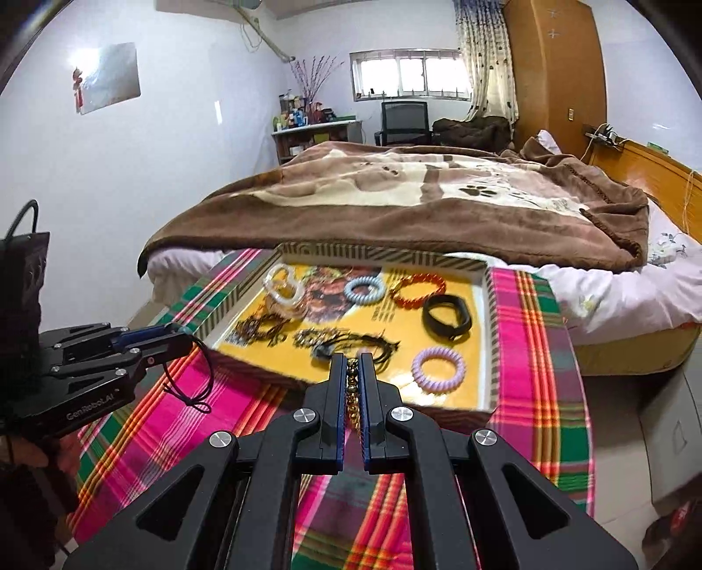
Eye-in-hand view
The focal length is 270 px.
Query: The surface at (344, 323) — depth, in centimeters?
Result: Around 31.7 cm
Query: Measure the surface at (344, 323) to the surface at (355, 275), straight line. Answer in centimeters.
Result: Around 10.2 cm
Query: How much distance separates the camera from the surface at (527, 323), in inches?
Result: Around 11.1 in
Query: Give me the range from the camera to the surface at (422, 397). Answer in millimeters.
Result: Around 231 mm
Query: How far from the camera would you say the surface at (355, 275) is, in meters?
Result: Around 0.397 m
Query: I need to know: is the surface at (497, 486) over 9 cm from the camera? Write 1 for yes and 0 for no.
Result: 0
